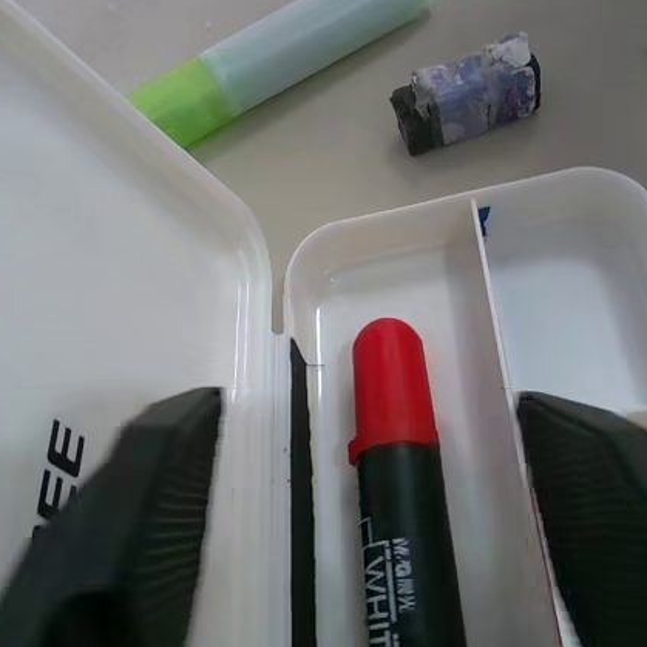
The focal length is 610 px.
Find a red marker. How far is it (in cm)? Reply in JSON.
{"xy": [392, 442], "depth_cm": 13.1}
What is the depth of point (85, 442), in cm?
9.7
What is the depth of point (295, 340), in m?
0.159
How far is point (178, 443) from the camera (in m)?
0.088
